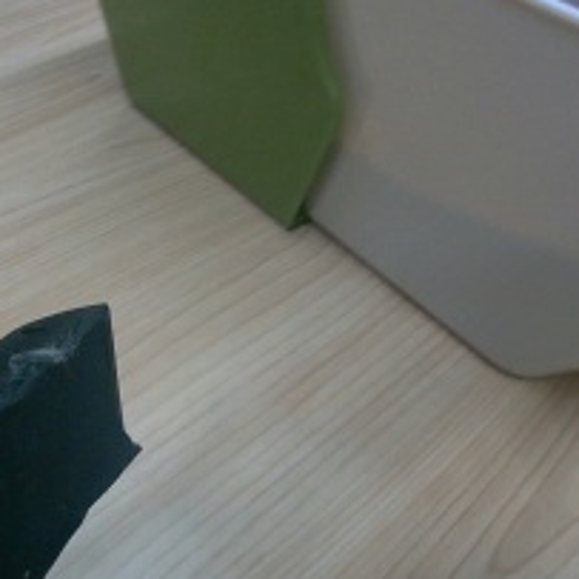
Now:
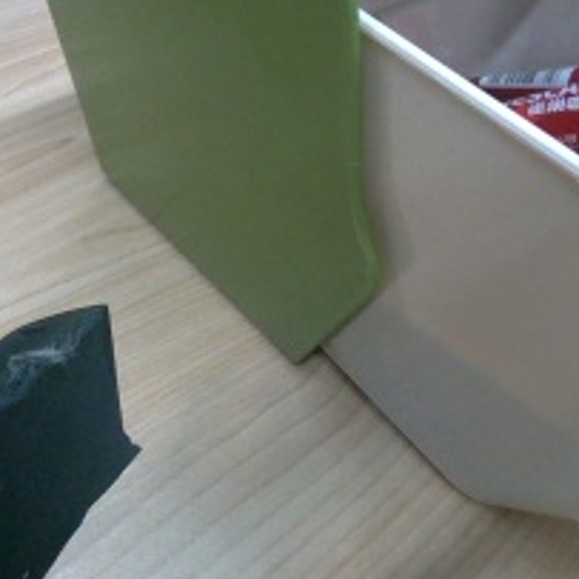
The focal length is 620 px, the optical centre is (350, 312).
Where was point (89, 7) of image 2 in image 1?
out of view
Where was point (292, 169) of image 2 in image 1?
[276, 33]
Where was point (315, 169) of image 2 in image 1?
[292, 26]
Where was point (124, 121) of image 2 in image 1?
[146, 37]
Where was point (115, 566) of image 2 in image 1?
[146, 365]
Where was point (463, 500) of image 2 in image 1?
[424, 321]
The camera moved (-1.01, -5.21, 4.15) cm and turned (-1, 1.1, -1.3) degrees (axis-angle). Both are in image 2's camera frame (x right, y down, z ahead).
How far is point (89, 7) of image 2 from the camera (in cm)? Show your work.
In image 1: out of view, so can't triangulate
Depth ≈ 16.7 cm
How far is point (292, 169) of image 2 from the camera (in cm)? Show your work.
In image 1: (276, 33)
Lens distortion: small
With the camera's turn undone = (276, 33) rotated by (1, -1.1, 1.3) degrees = (270, 17)
Disparity in y = 17 - 169 = -152 px
Pixels from centre = 17 - 312 = -295 px
Depth = (focal length * move down - pixels from centre * move ahead) / disparity = (620 * (-5.21) - (-295) * 4.15) / (-152) = (-3230.2 - (-1224.25)) / (-152) = -2005.95 / (-152) = 13.2 cm
